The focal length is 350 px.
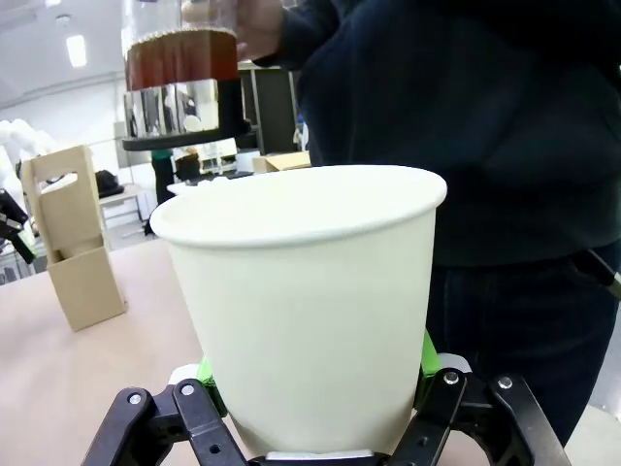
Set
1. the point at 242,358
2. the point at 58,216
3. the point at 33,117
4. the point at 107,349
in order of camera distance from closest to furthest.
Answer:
the point at 242,358, the point at 107,349, the point at 58,216, the point at 33,117

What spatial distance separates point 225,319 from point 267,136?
6.649m

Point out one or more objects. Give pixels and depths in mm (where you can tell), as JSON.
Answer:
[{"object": "drink", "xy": [181, 58]}, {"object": "cup", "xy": [310, 292], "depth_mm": 68}]

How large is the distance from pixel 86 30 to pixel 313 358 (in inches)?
173.28

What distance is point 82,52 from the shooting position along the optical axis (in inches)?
134.26

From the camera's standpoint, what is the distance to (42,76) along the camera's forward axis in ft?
12.042

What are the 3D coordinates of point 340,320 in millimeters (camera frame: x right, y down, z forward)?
(6, 17, 72)

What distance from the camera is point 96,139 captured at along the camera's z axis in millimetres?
4993

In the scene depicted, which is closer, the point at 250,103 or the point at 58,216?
the point at 58,216

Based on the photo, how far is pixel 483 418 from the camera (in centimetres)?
8.9

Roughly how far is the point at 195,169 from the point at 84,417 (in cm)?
411.8

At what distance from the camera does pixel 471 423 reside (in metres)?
0.091

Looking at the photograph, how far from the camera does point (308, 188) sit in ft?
0.447

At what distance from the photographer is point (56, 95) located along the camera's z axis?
441.4 centimetres

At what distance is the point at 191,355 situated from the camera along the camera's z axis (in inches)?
12.14

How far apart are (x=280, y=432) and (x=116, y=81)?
255.30 inches

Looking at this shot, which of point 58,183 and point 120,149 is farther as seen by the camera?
point 120,149

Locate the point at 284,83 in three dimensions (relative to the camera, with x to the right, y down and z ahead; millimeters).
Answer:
(-488, -3035, 6352)
